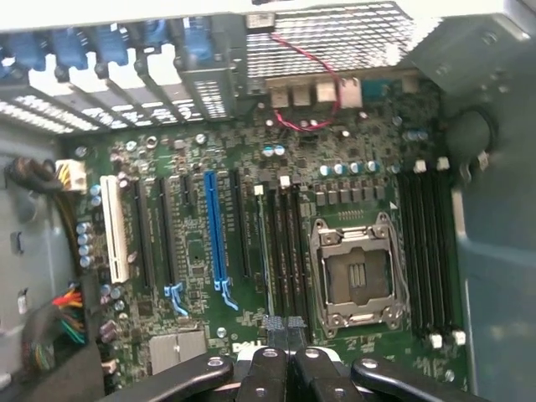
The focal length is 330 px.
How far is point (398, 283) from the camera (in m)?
0.288
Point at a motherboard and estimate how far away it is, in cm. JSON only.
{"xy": [226, 226], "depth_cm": 28.3}
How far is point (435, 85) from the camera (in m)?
0.292
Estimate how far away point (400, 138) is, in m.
0.290
